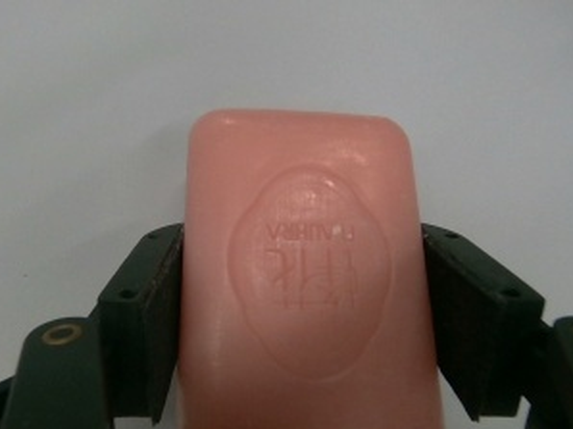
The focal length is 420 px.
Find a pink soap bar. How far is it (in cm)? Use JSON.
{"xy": [308, 376], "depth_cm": 7.7}
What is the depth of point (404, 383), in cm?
7.8
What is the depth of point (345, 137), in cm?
8.9
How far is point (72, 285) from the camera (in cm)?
10.9
